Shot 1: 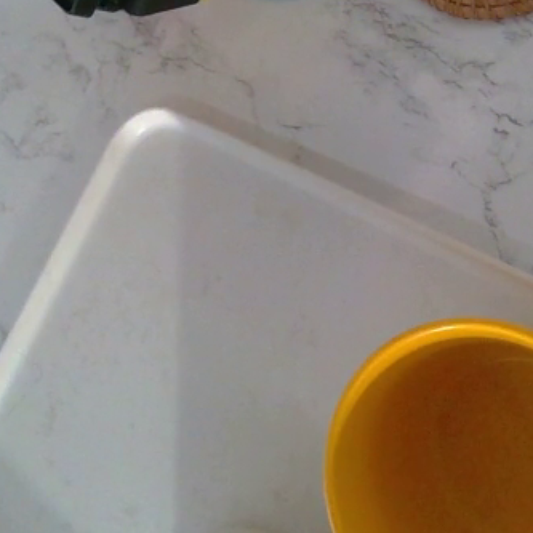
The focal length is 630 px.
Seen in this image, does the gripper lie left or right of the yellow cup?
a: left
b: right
a
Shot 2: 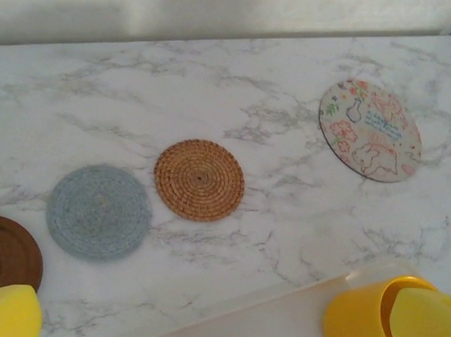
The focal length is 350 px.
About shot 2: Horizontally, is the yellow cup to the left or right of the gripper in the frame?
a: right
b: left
a
